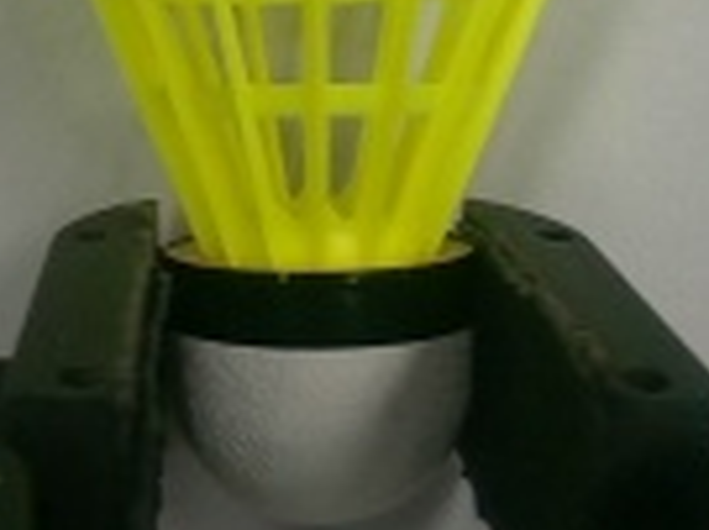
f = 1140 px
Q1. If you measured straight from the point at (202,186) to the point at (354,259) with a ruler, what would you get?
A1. 1.3 centimeters

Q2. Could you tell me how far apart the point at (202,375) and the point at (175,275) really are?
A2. 0.8 centimeters

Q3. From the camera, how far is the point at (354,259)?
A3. 8.5 centimeters

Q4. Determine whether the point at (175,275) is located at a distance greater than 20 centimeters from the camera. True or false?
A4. False

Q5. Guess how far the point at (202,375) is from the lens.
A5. 8.7 centimeters

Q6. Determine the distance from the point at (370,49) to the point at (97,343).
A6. 2.8 centimeters

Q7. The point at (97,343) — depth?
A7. 7.4 centimeters

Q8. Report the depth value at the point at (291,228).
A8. 8.4 centimeters

